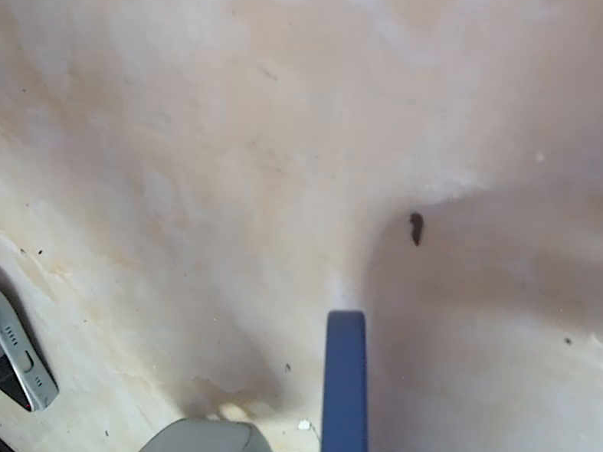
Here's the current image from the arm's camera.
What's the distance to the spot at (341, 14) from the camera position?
It's 91 millimetres away.
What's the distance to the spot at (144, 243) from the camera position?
It's 169 millimetres away.
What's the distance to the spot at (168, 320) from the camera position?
It's 182 millimetres away.
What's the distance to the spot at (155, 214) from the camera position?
It's 157 millimetres away.
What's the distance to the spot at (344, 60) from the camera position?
It's 95 millimetres away.
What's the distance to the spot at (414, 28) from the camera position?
It's 84 millimetres away.
